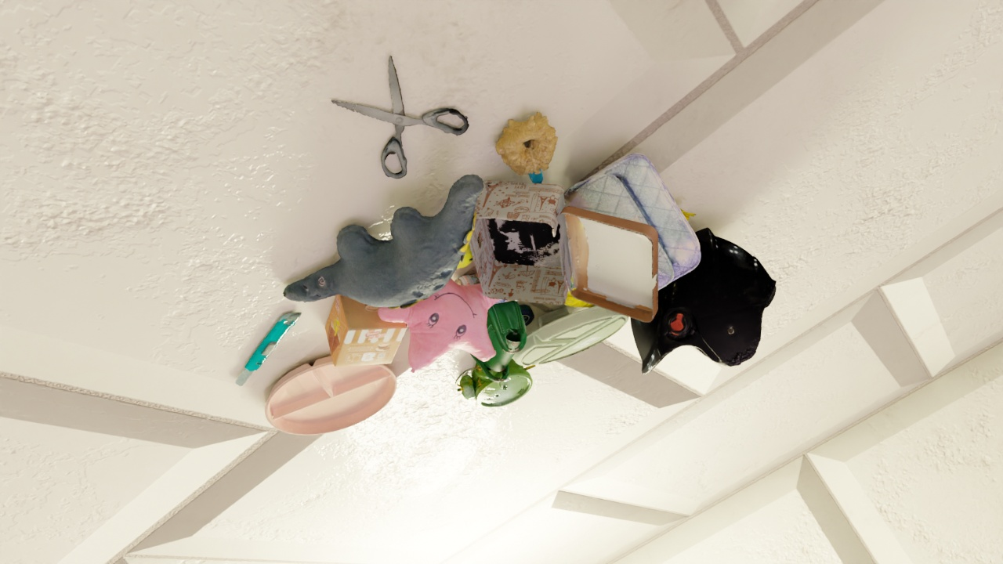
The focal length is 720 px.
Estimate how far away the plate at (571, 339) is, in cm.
127.9
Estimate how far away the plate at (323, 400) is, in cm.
126.1
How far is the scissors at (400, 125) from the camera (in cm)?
86.6
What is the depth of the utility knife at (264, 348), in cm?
111.7
